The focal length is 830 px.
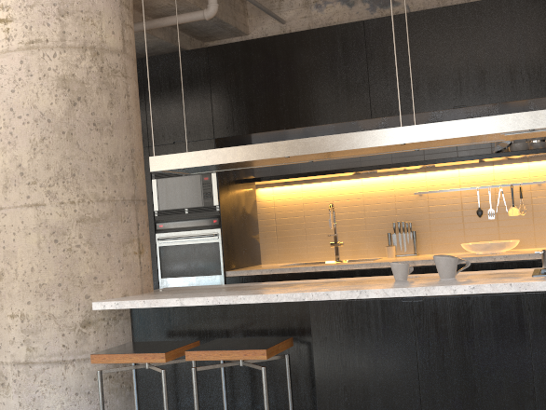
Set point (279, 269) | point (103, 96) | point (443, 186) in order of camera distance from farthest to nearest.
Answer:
point (443, 186) → point (279, 269) → point (103, 96)

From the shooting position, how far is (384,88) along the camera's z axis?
23.1 ft

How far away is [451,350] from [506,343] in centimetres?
26

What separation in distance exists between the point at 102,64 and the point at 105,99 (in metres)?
0.22

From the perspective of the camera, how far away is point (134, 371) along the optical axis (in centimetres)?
479

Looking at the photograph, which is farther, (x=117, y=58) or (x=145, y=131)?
(x=145, y=131)

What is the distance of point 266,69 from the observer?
7.39 meters

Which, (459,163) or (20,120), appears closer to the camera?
(20,120)

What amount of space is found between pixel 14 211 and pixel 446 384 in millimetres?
2698

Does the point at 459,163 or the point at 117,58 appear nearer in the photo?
the point at 117,58

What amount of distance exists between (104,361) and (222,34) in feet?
15.6

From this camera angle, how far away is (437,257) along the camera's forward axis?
4649 mm

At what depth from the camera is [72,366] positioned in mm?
4890

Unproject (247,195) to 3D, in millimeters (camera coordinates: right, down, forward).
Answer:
(-258, -97, 8245)

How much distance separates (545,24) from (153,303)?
156 inches

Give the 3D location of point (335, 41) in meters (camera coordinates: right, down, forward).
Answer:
(0.54, -1.41, 7.19)

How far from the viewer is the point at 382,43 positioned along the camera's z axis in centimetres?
706

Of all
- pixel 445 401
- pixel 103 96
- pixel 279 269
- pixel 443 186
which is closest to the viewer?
pixel 445 401

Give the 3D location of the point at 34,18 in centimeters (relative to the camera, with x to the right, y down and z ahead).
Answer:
(-145, -113, 495)

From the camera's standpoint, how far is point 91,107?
16.5 feet

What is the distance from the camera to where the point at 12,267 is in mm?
4956

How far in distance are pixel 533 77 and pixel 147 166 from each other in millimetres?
3479

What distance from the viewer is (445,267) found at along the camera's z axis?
183 inches
